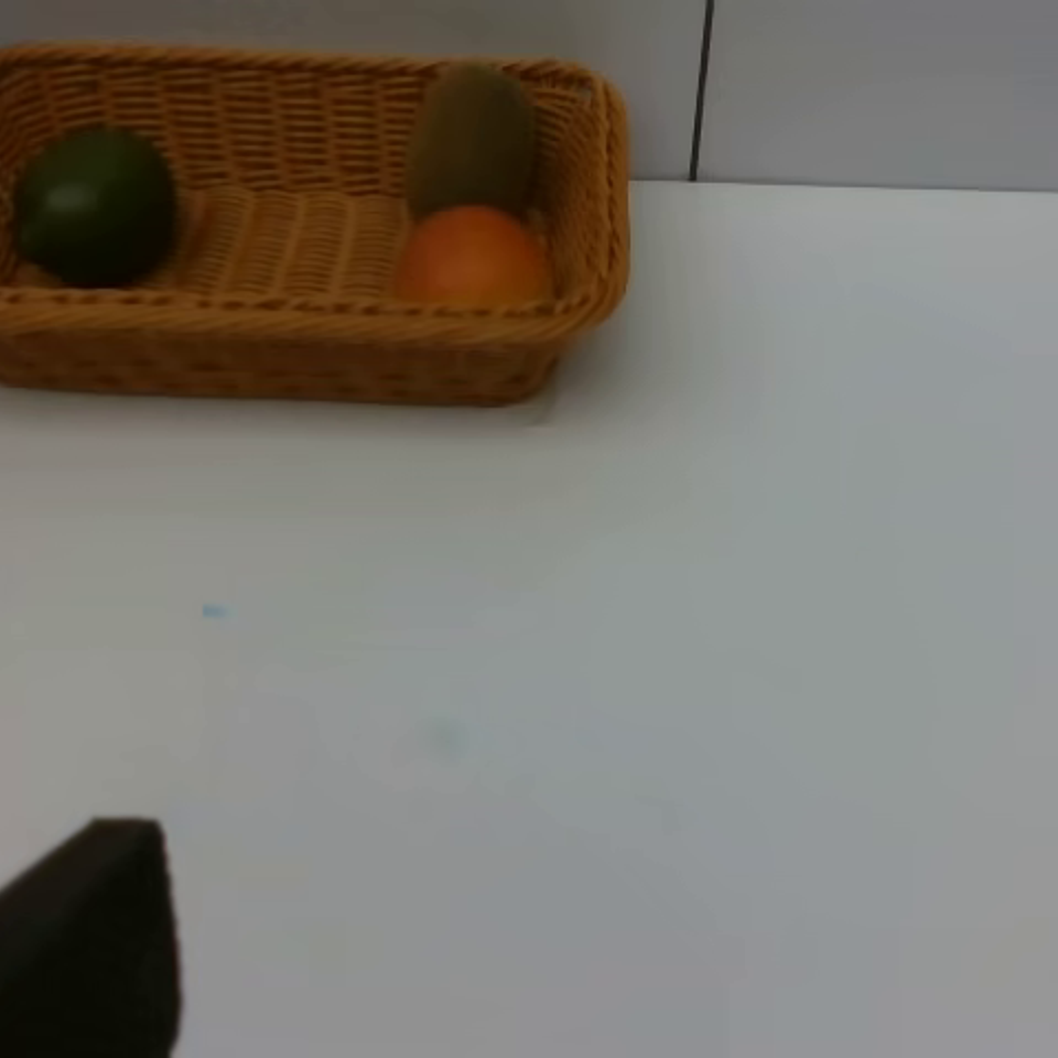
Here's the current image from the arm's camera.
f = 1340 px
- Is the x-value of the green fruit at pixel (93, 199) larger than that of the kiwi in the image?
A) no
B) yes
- A
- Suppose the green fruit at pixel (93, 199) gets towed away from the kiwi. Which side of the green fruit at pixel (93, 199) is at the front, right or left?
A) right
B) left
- B
